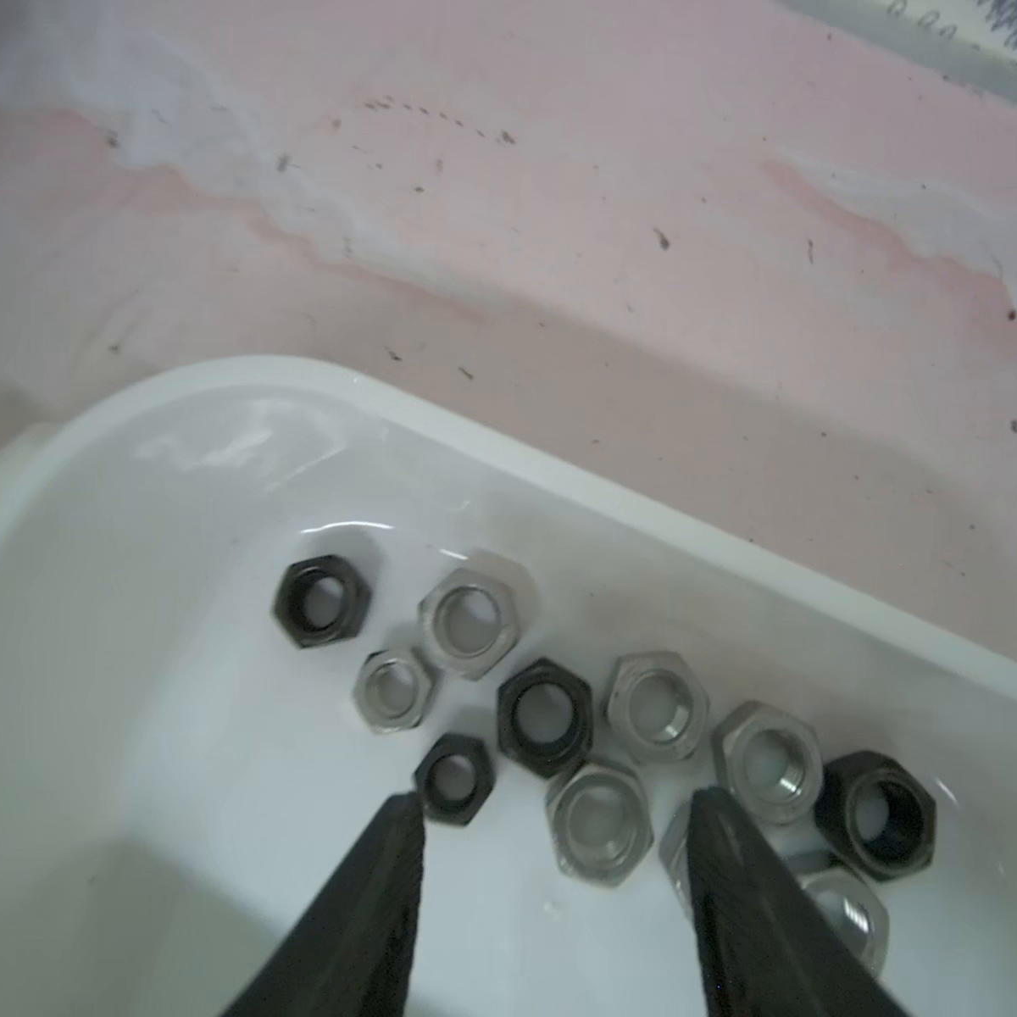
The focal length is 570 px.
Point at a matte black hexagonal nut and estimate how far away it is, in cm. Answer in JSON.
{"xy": [889, 856], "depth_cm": 13.7}
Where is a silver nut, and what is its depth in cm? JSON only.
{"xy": [657, 711], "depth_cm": 15.1}
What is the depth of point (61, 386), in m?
0.17
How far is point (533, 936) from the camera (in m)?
0.14
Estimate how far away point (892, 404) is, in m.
0.18
